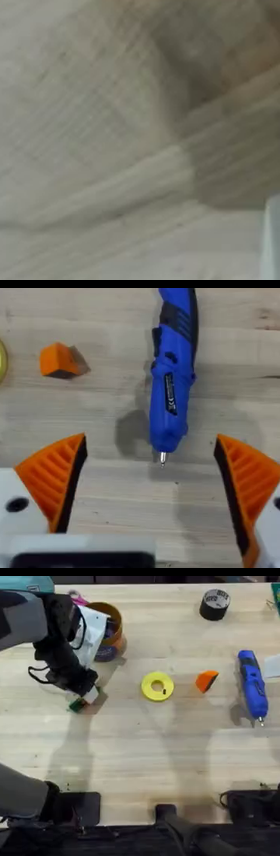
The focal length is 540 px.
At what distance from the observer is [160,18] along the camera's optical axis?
16.2 centimetres

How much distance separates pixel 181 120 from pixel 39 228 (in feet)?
0.227

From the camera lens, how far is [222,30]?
0.163m

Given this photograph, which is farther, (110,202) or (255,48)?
(110,202)

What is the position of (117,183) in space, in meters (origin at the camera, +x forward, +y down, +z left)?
(0.196, 0.015, 0.007)

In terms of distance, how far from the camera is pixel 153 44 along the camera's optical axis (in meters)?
0.167

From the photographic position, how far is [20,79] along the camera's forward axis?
17.7 centimetres

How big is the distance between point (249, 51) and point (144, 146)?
48 mm

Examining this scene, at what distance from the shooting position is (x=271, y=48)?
0.164m

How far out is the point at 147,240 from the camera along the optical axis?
21.0 centimetres

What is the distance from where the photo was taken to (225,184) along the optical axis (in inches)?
7.62

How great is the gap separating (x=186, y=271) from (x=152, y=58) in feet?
0.303

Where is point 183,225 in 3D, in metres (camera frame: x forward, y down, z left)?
(0.205, 0.032, -0.016)

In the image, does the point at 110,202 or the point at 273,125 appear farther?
the point at 110,202

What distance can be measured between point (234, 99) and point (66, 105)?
5.3cm

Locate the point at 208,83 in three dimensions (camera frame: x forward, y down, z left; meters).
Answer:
(0.172, -0.018, -0.022)

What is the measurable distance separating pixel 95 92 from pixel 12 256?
0.258 ft

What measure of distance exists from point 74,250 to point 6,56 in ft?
0.262

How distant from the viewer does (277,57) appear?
0.544 feet

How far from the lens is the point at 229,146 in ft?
0.605
